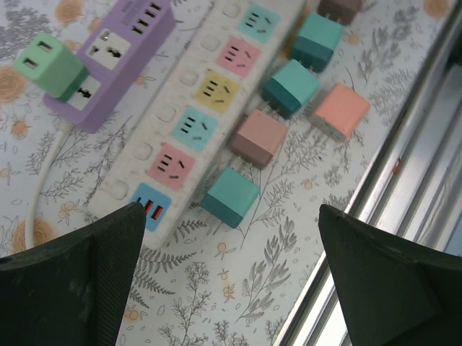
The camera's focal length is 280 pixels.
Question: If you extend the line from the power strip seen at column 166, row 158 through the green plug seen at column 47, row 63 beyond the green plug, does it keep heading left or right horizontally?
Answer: Left.

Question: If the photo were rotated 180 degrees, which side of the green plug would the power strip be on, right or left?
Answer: Left.

